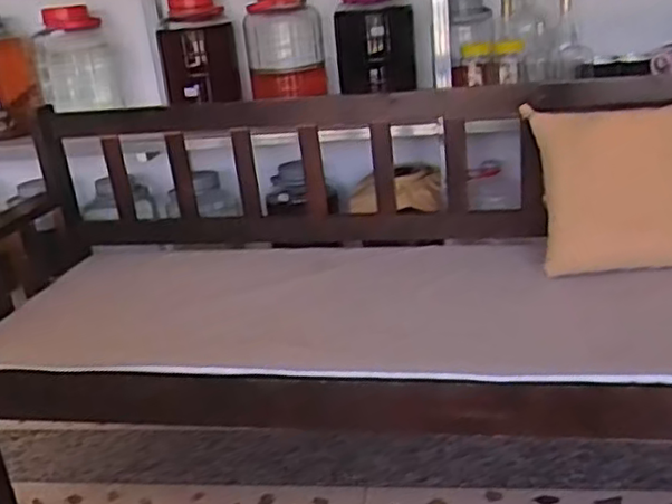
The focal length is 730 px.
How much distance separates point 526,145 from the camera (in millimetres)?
1521

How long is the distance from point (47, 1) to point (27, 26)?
0.112 metres

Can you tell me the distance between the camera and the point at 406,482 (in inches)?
63.44

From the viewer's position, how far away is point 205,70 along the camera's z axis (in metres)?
2.020

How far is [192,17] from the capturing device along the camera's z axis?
2002mm

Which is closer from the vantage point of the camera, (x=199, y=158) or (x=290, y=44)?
(x=290, y=44)

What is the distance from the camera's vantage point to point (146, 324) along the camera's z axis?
5.436ft

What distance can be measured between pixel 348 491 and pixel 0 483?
70.4cm

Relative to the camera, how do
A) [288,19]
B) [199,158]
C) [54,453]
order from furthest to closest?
[199,158] → [288,19] → [54,453]

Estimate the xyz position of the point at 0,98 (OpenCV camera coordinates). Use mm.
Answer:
(-948, -433, 2113)

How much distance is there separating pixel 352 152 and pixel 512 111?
0.764 meters

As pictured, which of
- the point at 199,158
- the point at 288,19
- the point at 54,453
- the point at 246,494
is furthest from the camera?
the point at 199,158

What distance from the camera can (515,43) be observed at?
5.910 feet

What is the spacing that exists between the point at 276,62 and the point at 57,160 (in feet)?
2.089

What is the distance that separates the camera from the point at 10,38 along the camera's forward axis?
211.3 centimetres

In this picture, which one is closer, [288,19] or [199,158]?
[288,19]

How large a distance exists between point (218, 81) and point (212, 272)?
2.108ft

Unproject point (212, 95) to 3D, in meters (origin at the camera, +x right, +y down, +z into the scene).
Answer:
(-0.344, -0.437, 2.068)

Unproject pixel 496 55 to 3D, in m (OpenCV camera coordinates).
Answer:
(0.402, -0.493, 1.830)

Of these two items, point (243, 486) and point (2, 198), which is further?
point (2, 198)

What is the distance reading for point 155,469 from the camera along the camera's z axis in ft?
5.563

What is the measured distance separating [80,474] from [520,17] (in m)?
1.540

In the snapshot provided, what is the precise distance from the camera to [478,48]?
1.827 m
